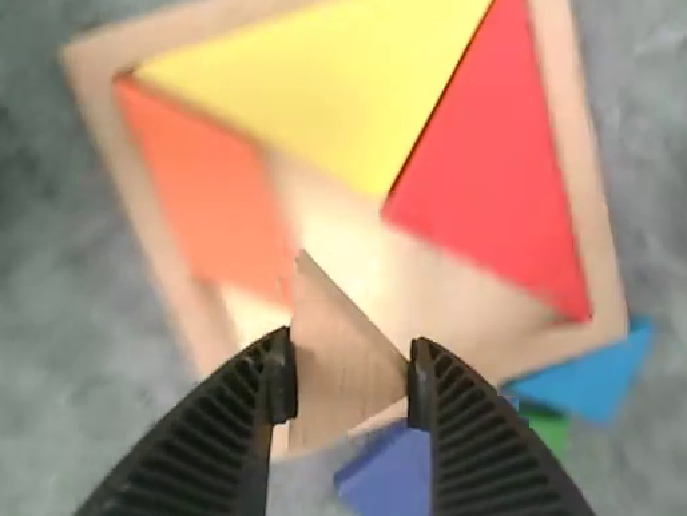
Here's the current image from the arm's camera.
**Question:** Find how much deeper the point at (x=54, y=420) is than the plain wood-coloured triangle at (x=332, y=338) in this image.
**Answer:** 52 millimetres

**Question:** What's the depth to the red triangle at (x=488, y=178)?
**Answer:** 160 millimetres

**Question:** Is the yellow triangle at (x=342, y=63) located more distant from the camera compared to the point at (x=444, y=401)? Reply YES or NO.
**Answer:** YES

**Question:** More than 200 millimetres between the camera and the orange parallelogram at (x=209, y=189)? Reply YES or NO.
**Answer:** NO

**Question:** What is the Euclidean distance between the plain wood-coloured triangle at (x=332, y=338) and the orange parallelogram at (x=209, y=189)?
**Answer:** 57 millimetres

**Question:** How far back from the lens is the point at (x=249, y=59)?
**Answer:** 147 millimetres

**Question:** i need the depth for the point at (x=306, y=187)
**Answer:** 163 millimetres

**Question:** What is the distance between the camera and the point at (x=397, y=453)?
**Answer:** 184 millimetres

